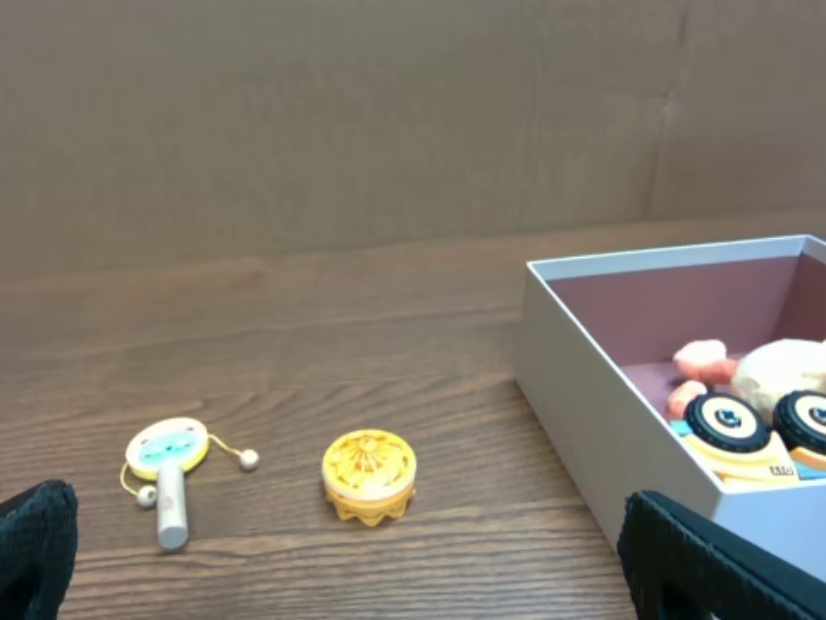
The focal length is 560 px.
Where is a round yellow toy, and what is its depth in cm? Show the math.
Position in the image: (369, 465)
Endpoints: (369, 429), (369, 526)
Span in the image = 526 − 429 = 97 px
Real span ≈ 5.4 cm
Distance = focal length × real span / span in the image = 560 × 5.4 / 97 = 31.2 cm
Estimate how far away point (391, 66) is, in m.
0.534
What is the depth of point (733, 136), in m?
0.594
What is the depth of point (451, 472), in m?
0.325
